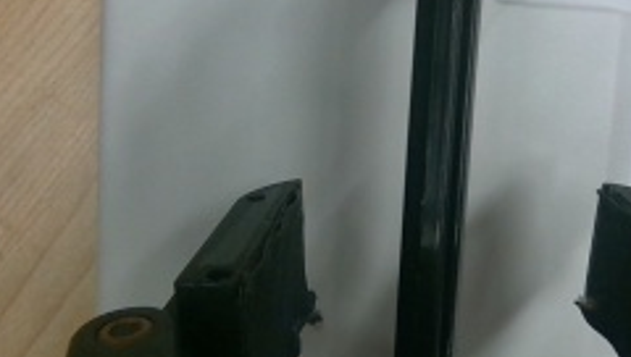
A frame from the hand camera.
Prompt: Give the depth of the black carrying handle at (437, 208) relative to the camera.
Response: Roughly 6.6 centimeters.

Prompt: How far off is the point at (235, 90) from whoever took this picture?
Response: Roughly 12.6 centimeters.

Prompt: What's the range from the camera to the point at (390, 169)?
Response: Roughly 12.5 centimeters.

Prompt: Who is nearer to the camera, the point at (251, 64) or the point at (69, 287)?
Response: The point at (251, 64).

Prompt: camera to the point at (51, 56) distance pls
Response: Roughly 16.1 centimeters.

Prompt: For this image, determine the depth of the point at (30, 145).
Response: Roughly 16.3 centimeters.

Prompt: I need to know if the point at (224, 19) is closer than 8 centimeters to the camera. Yes or no?
Response: No.

Prompt: The black carrying handle at (437, 208) to the point at (235, 90), how far?
Response: Roughly 7.1 centimeters.

